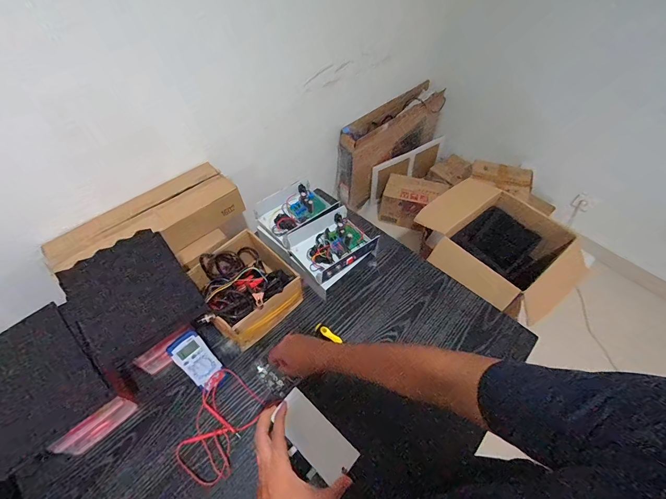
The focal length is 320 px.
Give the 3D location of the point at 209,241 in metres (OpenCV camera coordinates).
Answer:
(-0.421, -0.028, 1.078)

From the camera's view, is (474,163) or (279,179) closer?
(279,179)

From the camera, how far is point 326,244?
82.8 centimetres

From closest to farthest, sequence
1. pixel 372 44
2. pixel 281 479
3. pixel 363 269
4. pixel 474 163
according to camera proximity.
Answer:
pixel 281 479
pixel 363 269
pixel 372 44
pixel 474 163

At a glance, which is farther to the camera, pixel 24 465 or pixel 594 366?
pixel 594 366

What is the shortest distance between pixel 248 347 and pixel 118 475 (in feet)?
1.067

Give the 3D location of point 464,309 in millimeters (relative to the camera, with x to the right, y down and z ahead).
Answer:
(337, 155, 811)

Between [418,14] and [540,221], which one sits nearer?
[540,221]

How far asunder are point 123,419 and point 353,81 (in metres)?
1.632

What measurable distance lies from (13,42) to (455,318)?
147.4 centimetres

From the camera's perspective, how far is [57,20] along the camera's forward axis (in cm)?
101.2

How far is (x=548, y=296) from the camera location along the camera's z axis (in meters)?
1.776

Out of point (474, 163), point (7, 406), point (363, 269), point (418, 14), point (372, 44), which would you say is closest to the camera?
point (7, 406)

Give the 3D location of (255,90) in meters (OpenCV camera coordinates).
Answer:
(-0.349, -0.716, 1.423)

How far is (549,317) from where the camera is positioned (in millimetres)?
1753

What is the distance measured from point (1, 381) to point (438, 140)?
2.021m

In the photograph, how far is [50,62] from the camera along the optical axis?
3.245 ft

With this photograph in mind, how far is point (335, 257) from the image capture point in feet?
2.727

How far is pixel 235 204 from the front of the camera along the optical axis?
1096 millimetres

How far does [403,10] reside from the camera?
1394 millimetres

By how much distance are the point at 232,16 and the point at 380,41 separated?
2.294ft

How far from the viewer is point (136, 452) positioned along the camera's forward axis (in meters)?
0.631

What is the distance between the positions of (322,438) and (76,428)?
1.635 feet
